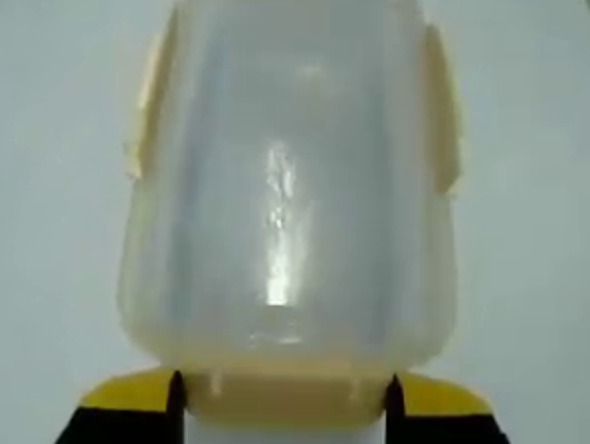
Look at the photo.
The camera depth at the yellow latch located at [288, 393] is 116 mm.
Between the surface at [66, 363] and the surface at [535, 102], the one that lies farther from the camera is the surface at [535, 102].
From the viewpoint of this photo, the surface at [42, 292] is 197 mm away.
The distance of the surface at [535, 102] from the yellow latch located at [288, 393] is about 241 mm.
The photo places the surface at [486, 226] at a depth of 215 mm.
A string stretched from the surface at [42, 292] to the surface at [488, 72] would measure 303 mm.
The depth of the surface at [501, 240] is 213 mm.
